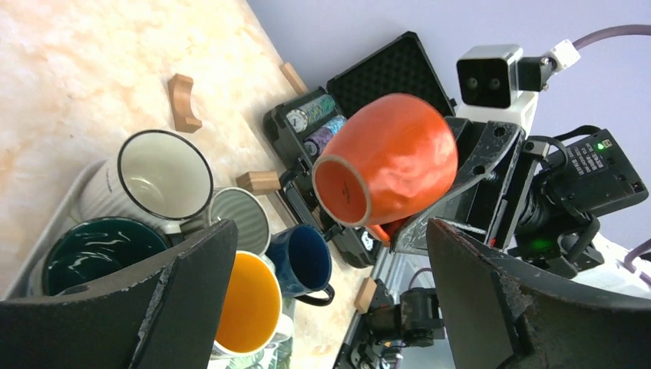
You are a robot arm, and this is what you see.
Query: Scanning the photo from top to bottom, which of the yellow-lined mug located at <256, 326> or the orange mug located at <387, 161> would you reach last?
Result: The yellow-lined mug
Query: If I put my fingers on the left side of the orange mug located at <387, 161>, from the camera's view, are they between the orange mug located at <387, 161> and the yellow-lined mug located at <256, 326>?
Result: Yes
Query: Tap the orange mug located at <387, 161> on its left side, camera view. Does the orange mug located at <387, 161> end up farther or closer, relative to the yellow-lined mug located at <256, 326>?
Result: Farther
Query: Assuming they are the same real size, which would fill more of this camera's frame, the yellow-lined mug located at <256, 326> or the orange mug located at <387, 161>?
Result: The orange mug
